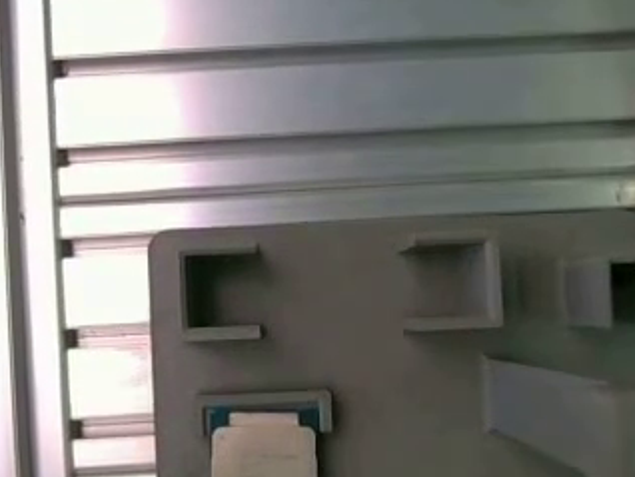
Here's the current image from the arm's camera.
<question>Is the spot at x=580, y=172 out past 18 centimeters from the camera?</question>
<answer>Yes.</answer>
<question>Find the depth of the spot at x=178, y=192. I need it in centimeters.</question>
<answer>Approximately 35.0 centimeters.</answer>
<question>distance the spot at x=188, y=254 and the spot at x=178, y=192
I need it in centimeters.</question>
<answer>Approximately 5.4 centimeters.</answer>
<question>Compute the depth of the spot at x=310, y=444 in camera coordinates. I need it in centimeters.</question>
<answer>Approximately 32.2 centimeters.</answer>
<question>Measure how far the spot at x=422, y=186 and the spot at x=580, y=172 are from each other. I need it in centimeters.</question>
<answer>Approximately 7.1 centimeters.</answer>
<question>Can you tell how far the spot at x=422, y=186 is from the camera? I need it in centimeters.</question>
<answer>Approximately 35.7 centimeters.</answer>
